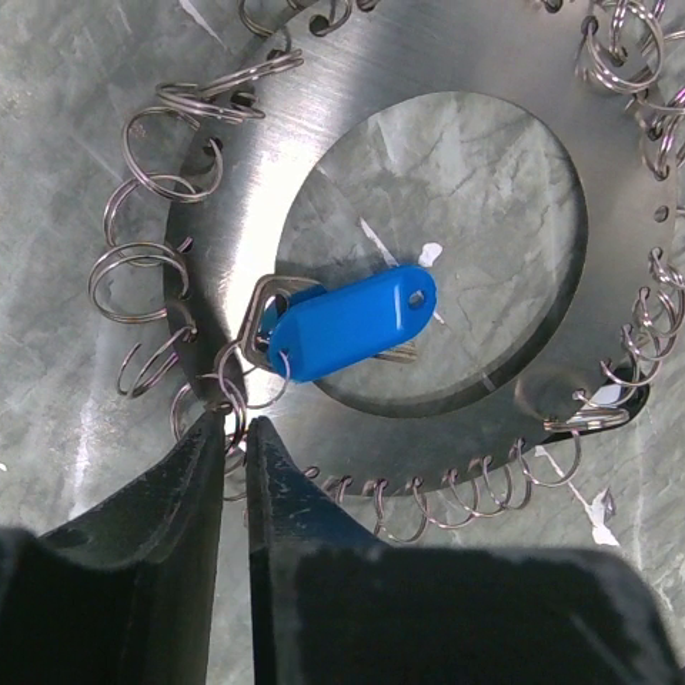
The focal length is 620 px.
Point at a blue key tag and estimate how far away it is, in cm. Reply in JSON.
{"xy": [341, 327], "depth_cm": 15.4}
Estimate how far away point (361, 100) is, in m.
0.142
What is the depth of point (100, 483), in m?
0.169
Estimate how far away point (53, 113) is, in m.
0.130
